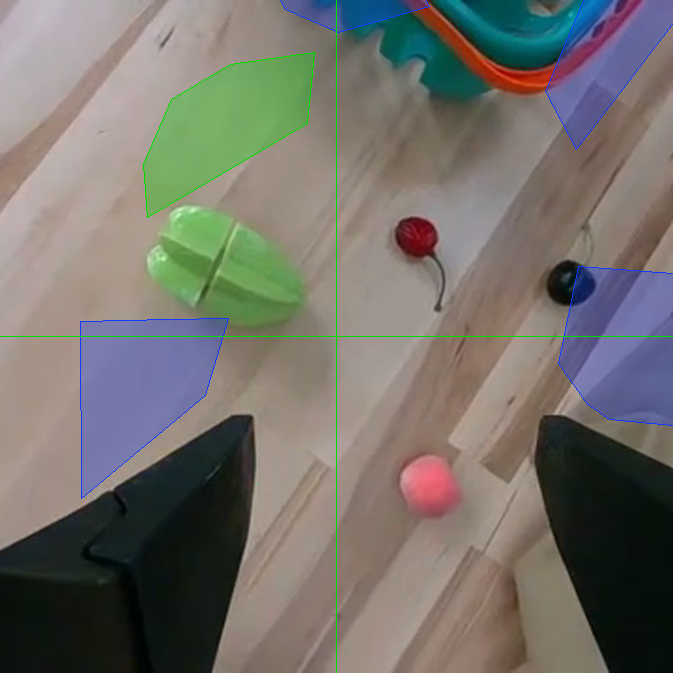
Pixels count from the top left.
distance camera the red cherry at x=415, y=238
33.4 cm.

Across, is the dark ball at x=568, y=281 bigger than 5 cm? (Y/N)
N.

